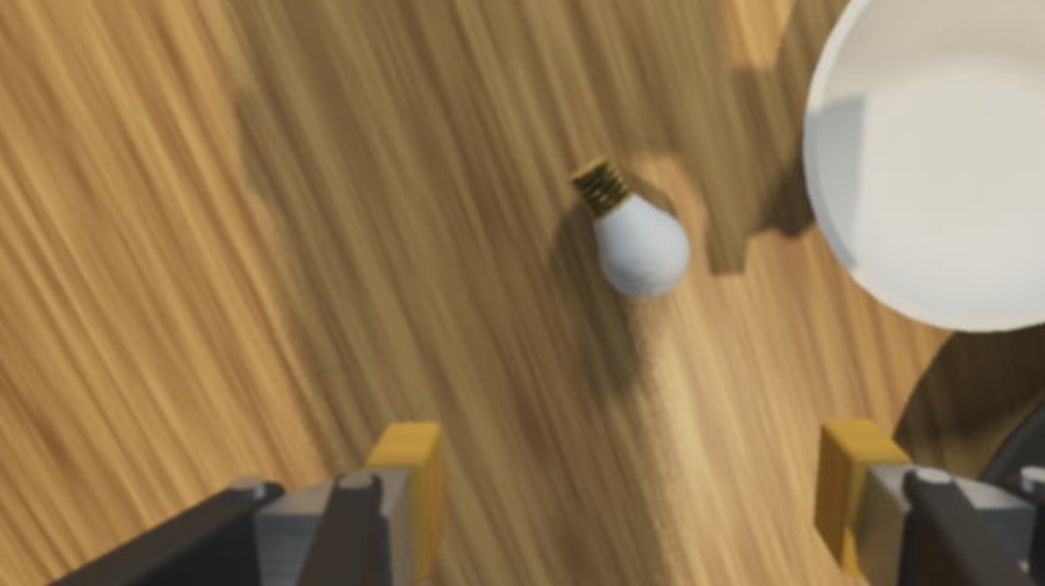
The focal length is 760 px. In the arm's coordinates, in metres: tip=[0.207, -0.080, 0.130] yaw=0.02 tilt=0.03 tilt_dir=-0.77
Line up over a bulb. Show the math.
Bulb: at (632, 234)
Going straight down, the gripper lands at: (605, 351)
Offset right in the picture ≈ 0.005 m
Offset up in the picture ≈ 0.035 m
Picture right, in the arm's axes = (cos(yaw), sin(yaw)) = (cos(0.02), sin(0.02)) = (1.000, 0.020)
Picture up, in the arm's axes = (-sin(yaw), cos(yaw)) = (-0.020, 1.000)
Move = offset right × picture right + offset up × picture up = 0.005 × (1.000, 0.020) + 0.035 × (-0.020, 1.000) = (0.004, 0.035) m
Target = tip + move = (0.207, -0.080) + (0.004, 0.035) = (0.211, -0.045) m
Length of the move = √(0.004² + 0.035²) = 0.035 m
Lined up before the move (within 0.02 m)? 0.035 ≥ 0.02, so no
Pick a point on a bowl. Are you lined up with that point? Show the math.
Bowl: at (1012, 114)
Going straight down, the gripper lands at: (605, 351)
Offset right in the picture ≈ 0.100 m
Offset up in the picture ≈ 0.061 m
Picture right, in the arm's axes = (cos(yaw), sin(yaw)) = (cos(0.02), sin(0.02)) = (1.000, 0.020)
Picture up, in the arm's axes = (-sin(yaw), cos(yaw)) = (-0.020, 1.000)
Move = offset right × picture right + offset up × picture up = 0.100 × (1.000, 0.020) + 0.061 × (-0.020, 1.000) = (0.099, 0.063) m
Target = tip + move = (0.207, -0.080) + (0.099, 0.063) = (0.306, -0.017) m
Length of the move = √(0.099² + 0.063²) = 0.117 m
Lined up (within 0.02 m)? 0.117 ≥ 0.02, so no
